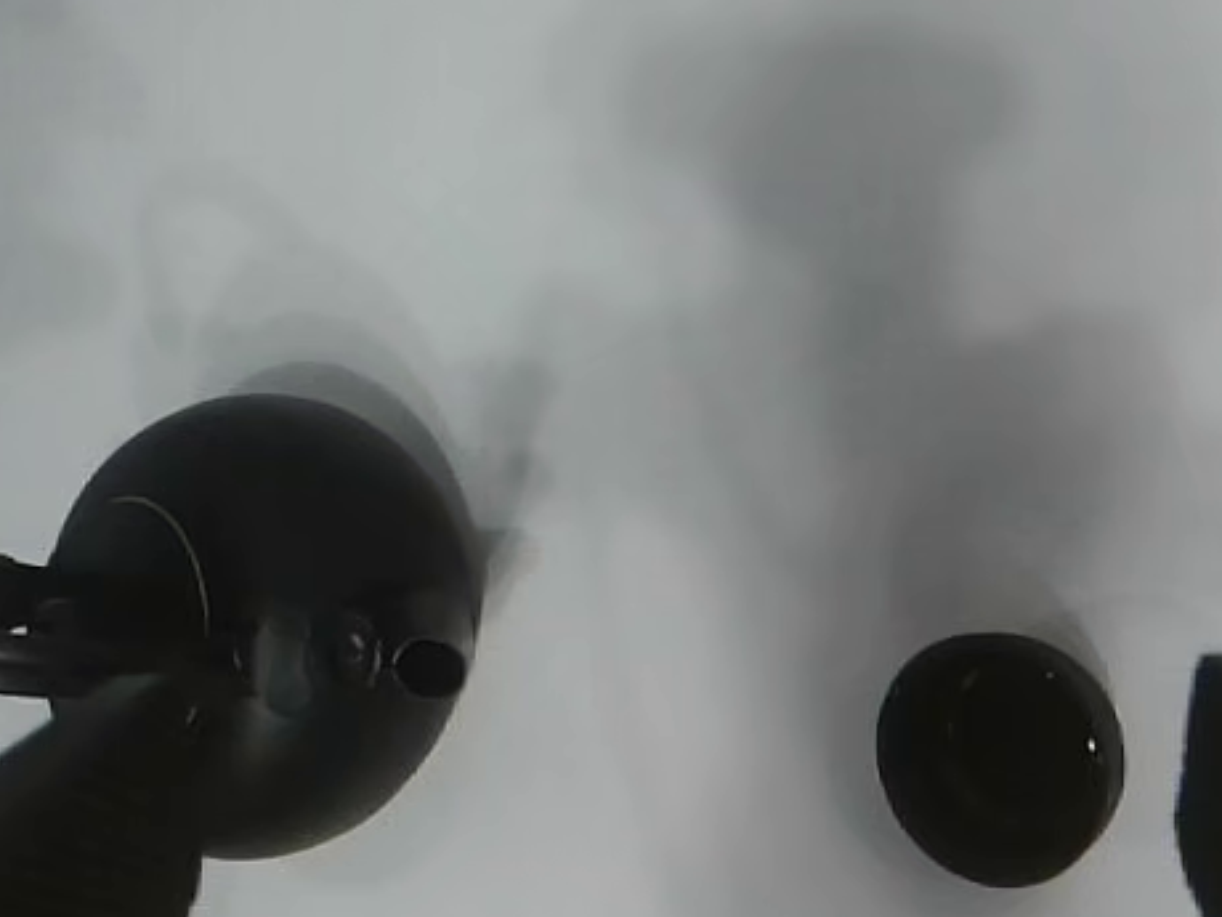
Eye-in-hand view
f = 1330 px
**If you average the pixel positions of the kettle and the teacup, is the result to the left or right of the teacup?**
Left

**Rotate this picture by 180°. Which side is the teacup on relative to the kettle, left or right?**
Left

